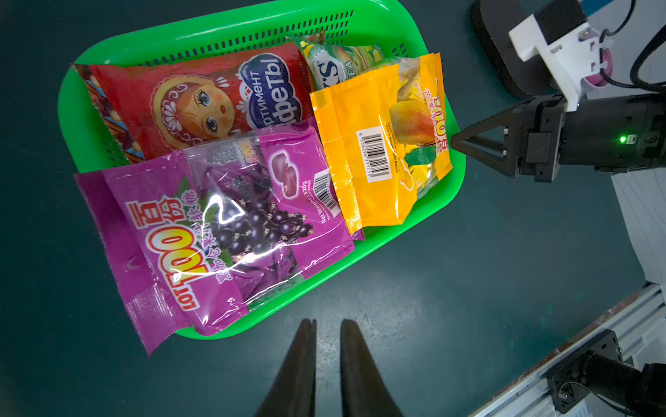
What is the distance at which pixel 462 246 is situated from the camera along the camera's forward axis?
1.315 ft

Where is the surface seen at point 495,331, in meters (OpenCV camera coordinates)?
(0.290, 0.210, 0.407)

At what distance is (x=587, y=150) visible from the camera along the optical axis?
0.199 metres

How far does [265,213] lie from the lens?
183mm

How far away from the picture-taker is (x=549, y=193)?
471 mm

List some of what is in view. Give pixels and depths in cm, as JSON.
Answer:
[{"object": "red bag", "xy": [186, 100], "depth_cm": 20.3}, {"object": "green basket", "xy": [252, 22], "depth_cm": 23.6}, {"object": "purple grape bag", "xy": [230, 231], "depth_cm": 16.9}, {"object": "small green-yellow bag", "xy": [338, 64], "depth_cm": 25.5}, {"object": "yellow-orange bag", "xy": [374, 152], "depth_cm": 21.3}]

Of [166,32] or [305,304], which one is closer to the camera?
[166,32]

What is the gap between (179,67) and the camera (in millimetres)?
213

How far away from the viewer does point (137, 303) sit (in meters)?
0.154

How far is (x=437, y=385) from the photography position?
1.205 feet

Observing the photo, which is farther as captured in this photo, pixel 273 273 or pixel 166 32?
pixel 166 32

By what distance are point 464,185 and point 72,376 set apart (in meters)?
0.576

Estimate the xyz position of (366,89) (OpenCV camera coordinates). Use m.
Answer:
(0.032, -0.094, 0.205)

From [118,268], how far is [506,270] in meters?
0.540

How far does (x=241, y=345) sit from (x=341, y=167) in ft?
0.810

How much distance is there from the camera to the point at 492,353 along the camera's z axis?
401 millimetres

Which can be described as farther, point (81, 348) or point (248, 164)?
point (81, 348)

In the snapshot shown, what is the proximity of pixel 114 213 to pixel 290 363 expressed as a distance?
0.155 m
